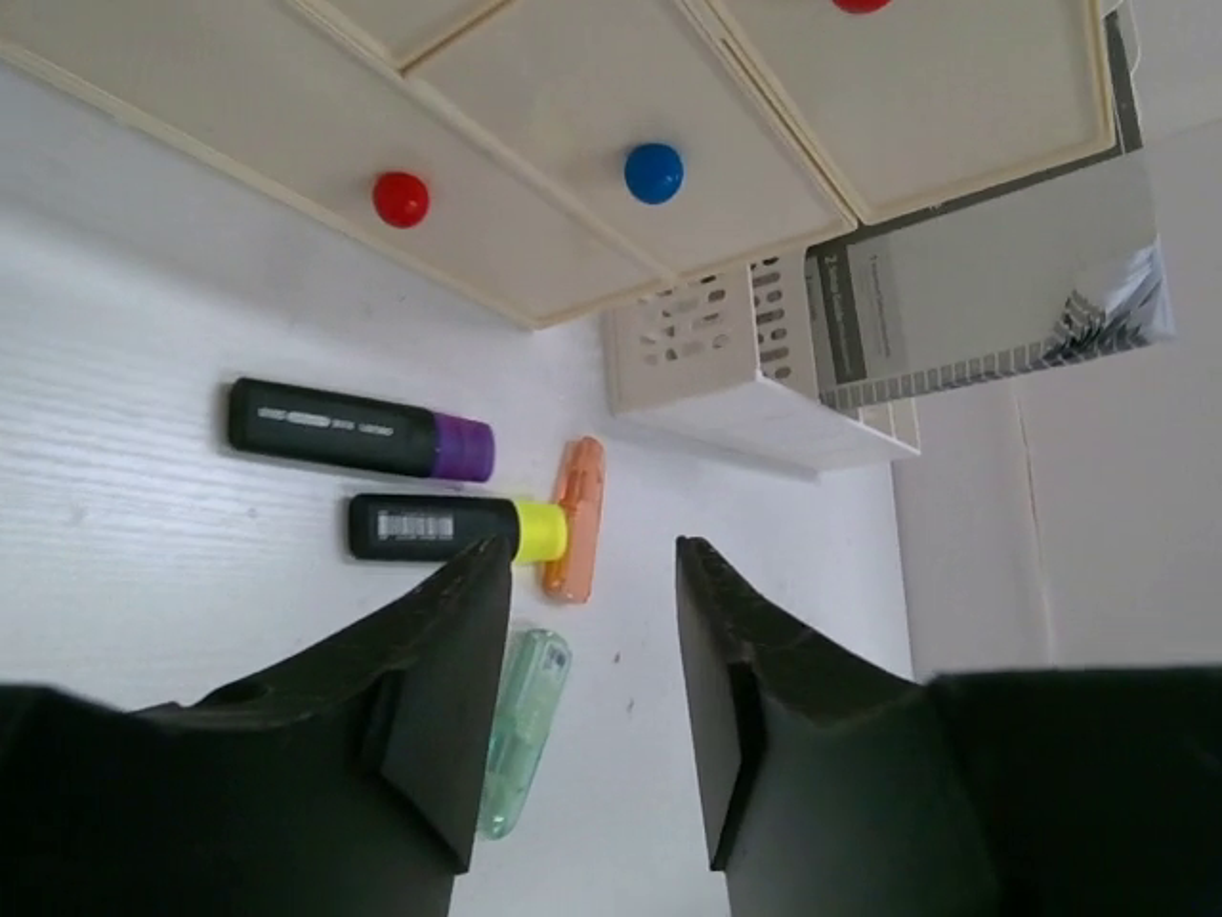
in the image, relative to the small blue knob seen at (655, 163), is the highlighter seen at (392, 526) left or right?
left

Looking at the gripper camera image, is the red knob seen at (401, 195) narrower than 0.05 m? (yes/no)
yes

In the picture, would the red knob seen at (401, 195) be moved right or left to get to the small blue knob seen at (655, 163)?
right

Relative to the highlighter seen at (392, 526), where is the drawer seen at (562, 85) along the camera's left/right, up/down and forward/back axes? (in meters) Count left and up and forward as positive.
-0.065, +0.128, -0.058

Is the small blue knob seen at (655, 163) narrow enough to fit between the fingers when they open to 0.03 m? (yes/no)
yes

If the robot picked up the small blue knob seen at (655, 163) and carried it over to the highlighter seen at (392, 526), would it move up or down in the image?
down

